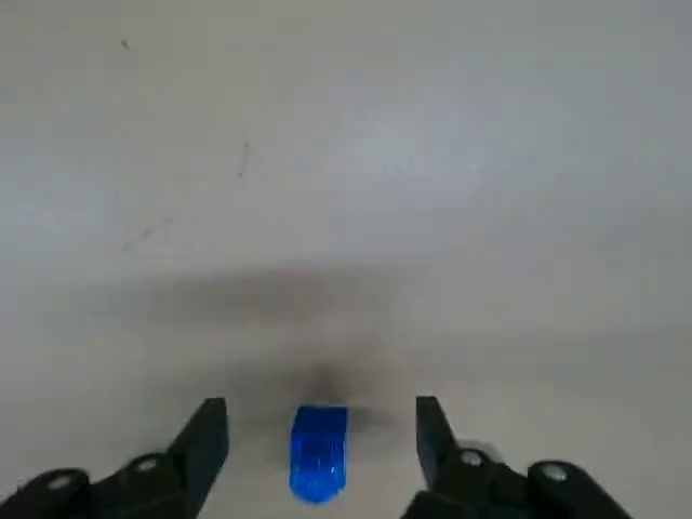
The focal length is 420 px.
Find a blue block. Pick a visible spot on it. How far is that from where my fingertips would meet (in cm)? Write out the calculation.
Where the fingertips would meet: pixel (324, 408), depth ≈ 15.6 cm
Blue block: pixel (318, 433), depth ≈ 22.2 cm
Ahead = object depth − fingertip depth = 22.2 − 15.6 = 6.6 cm
Right of the fingertips ≈ -0.7 cm
Down from the fingertips ≈ 3.7 cm
Total distance = √(ahead² + right² + down²) = √(6.6² + (-0.7)² + 3.7²) = 7.6 cm
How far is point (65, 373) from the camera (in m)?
0.258
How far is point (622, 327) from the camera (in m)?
0.250
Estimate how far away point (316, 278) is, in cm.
25.1
